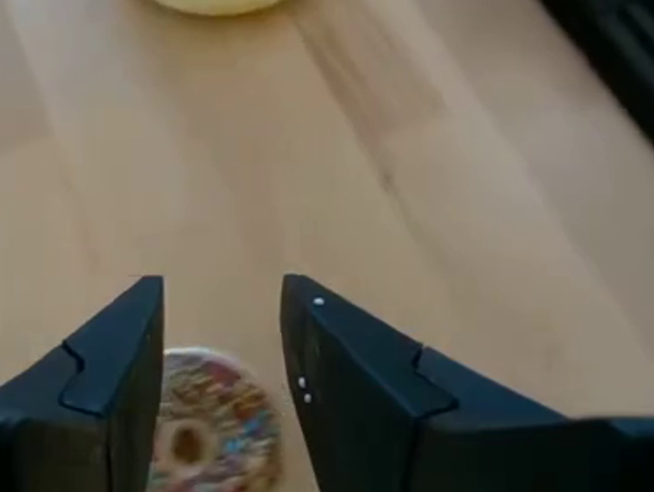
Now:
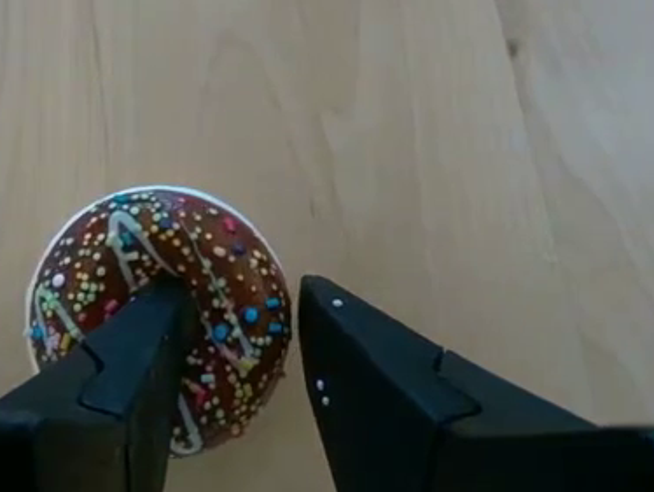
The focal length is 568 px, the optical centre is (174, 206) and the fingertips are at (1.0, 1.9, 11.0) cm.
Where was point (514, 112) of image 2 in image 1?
[402, 230]
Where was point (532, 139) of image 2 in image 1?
[421, 245]
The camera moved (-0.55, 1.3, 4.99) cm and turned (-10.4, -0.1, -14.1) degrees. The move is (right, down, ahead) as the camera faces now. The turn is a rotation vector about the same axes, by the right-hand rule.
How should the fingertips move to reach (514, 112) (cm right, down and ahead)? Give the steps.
Match in image 1: (402, 230)
Lens distortion: small
Corrected for the turn = (402, 230) rotated by (10.4, 0.1, 14.1) degrees = (403, 183)
Parallax in x = 403 − 514 = -111 px
Pixels from centre = 403 − 174 = 229 px
Depth = (focal length × move right − pixels from centre × move ahead) / parallax = (568 × (-0.55) − 229 × 4.99) / (-111) = (-312.4 − 1142.71) / (-111) = -1455.11 / (-111) = 13.1 cm
Right of the camera = (x − centre x) × depth / focal length = (514 − 174) × 13.1 / 568 = 7.8 cm
Down from the camera = (y − centre y) × depth / focal length = (112 − 206) × 13.1 / 568 = -2.2 cm
Offset = (right, down, depth) − fingertips = (7.8, -2.2, 13.1) − (1.0, 1.9, 11.0) = (6.8, -4.1, 2.1) cm
Between the fingers? no
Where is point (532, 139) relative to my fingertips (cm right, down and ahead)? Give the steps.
Match in image 1: (421, 245)
Lens distortion: small
Corrected for the turn = (421, 245) rotated by (10.4, 0.1, 14.1) degrees = (417, 202)
Parallax in x = 417 − 532 = -115 px
Pixels from centre = 417 − 174 = 243 px
Depth = (focal length × move right − pixels from centre × move ahead) / parallax = (568 × (-0.55) − 243 × 4.99) / (-115) = (-312.4 − 1212.57) / (-115) = -1524.97 / (-115) = 13.3 cm
Right of the camera = (x − centre x) × depth / focal length = (532 − 174) × 13.3 / 568 = 8.4 cm
Down from the camera = (y − centre y) × depth / focal length = (139 − 206) × 13.3 / 568 = -1.6 cm
Offset = (right, down, depth) − fingertips = (8.4, -1.6, 13.3) − (1.0, 1.9, 11.0) = (7.4, -3.5, 2.3) cm
Between the fingers? no
